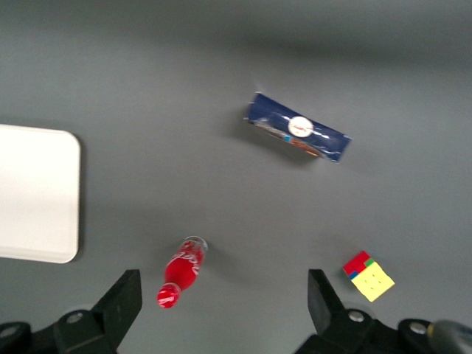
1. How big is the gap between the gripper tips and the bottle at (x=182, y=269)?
Roughly 319mm.
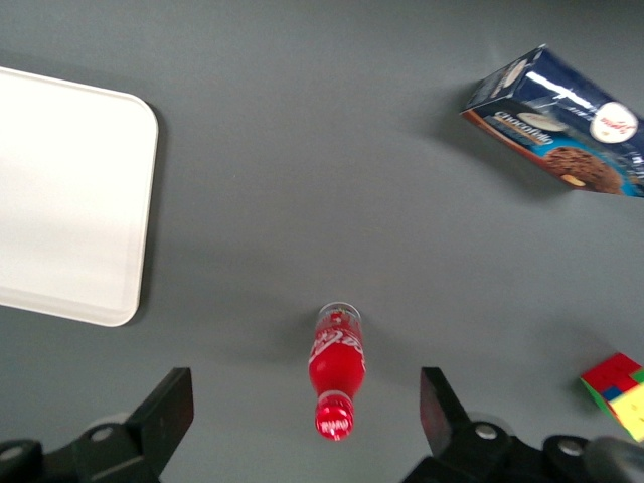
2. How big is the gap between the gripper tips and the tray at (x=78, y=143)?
Roughly 415mm.
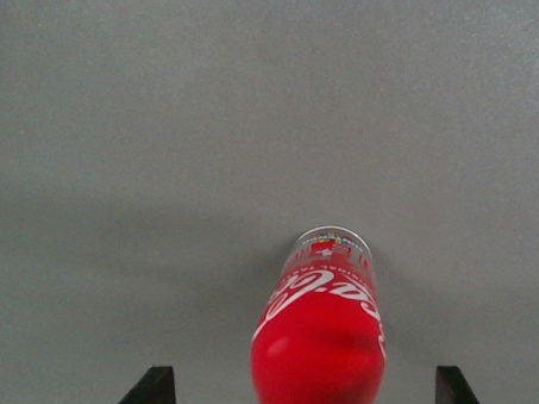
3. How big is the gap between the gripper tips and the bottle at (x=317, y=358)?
Roughly 11mm.
